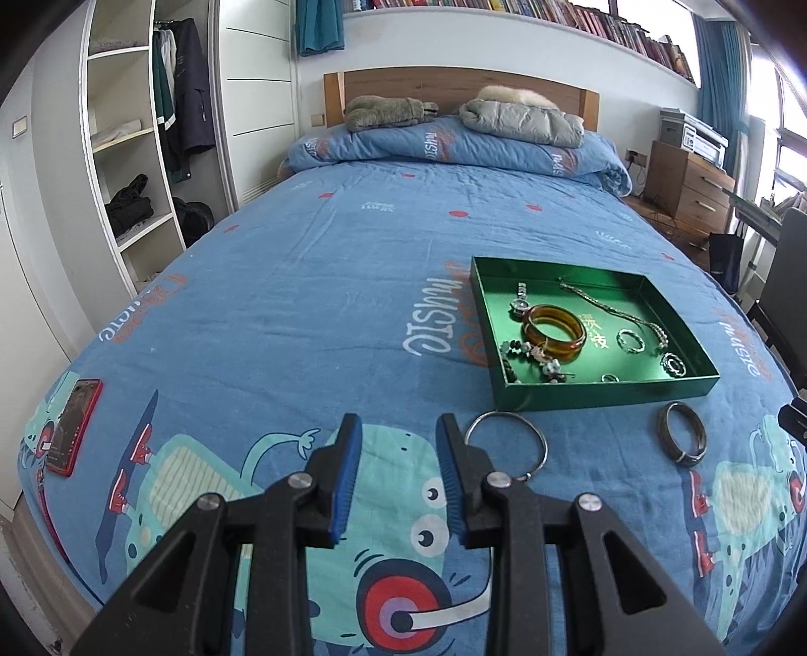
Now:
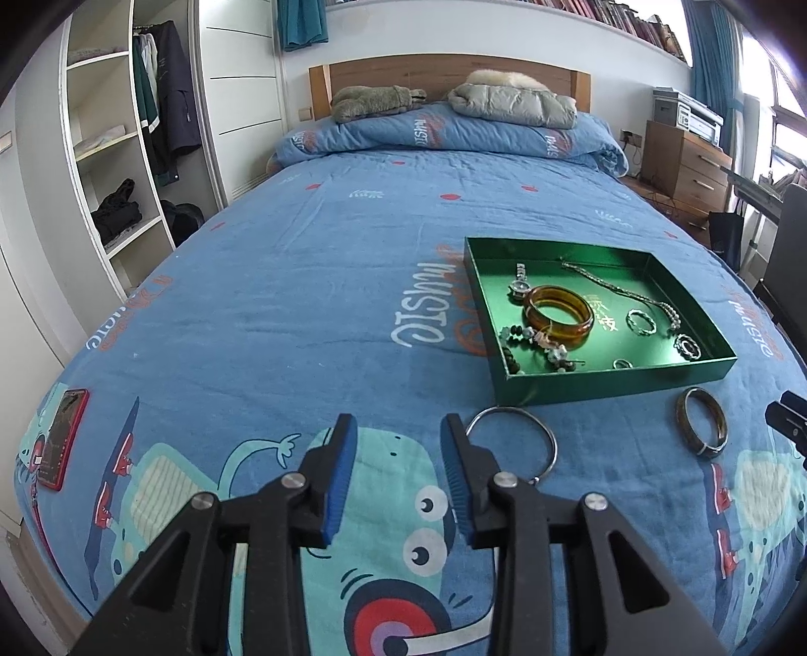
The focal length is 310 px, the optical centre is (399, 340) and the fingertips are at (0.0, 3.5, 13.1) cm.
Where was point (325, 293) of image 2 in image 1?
[340, 303]
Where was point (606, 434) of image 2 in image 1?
[591, 439]
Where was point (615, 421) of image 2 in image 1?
[600, 428]
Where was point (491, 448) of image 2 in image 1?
[487, 449]
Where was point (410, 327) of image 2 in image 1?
[420, 337]
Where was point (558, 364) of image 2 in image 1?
[551, 376]
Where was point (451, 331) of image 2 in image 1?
[456, 342]
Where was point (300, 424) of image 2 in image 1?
[319, 421]
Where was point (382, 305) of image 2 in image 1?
[393, 316]
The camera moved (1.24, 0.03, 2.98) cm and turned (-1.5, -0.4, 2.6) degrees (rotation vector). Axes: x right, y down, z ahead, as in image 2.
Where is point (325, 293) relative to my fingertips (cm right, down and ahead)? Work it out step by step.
Match in image 1: (340, 303)
Lens distortion: too large to triangulate
Depth by eye ≈ 34.5 cm
Right of the camera ≈ -8.5 cm
Down from the camera ≈ -5.3 cm
From the fingertips = (right, down, depth) − fingertips = (-8.5, -5.3, 34.5) − (0.0, 3.5, 13.1) = (-8.5, -8.8, 21.4) cm
Would the fingertips close on that exact spot? no
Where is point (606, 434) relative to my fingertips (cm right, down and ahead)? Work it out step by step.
Match in image 1: (591, 439)
Lens distortion: noticeable, but triangulation still works here
With the camera's turn undone = (591, 439) rotated by (1.5, 0.4, -2.6) degrees = (597, 422)
Disparity in y = 422 − 434 = -12 px
Pixels from centre = 422 − 340 = 82 px
Depth = (focal length × move down − pixels from centre × move ahead) ÷ disparity = (310 × 0.03 − 82 × 2.98) ÷ (-12) = (9.3 − 244.36) ÷ (-12) = -235.06 ÷ (-12) = 19.6 cm
Right of the camera ≈ 16.2 cm
Down from the camera ≈ 7.4 cm
From the fingertips = (right, down, depth) − fingertips = (16.2, 7.4, 19.6) − (0.0, 3.5, 13.1) = (16.2, 3.9, 6.5) cm
Would the fingertips close on that exact spot? no
